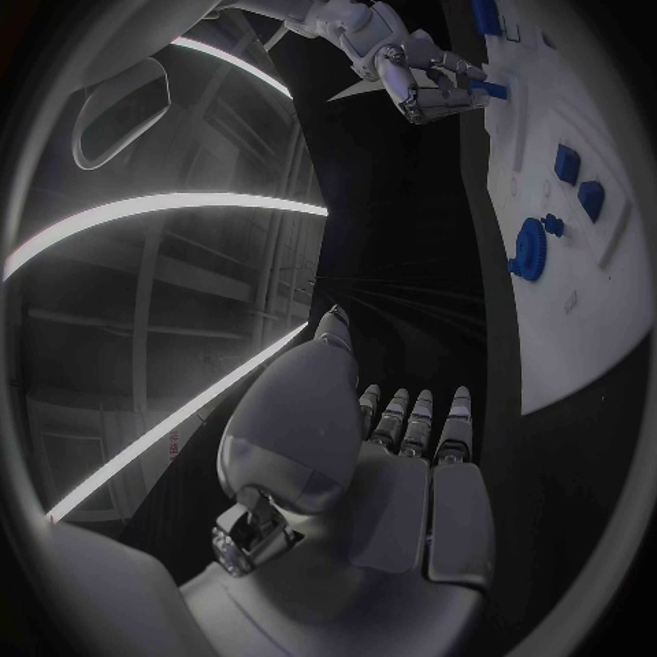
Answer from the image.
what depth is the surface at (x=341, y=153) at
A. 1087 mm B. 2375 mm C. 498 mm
A.

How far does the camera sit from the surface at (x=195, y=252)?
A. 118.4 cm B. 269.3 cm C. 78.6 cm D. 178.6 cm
D.

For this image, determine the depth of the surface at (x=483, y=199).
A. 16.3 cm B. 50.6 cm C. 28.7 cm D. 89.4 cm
C.

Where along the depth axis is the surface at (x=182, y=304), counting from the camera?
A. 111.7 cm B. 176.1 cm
B.

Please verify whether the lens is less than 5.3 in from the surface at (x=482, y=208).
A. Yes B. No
B.

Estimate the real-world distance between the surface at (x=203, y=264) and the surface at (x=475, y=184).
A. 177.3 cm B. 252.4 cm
B.

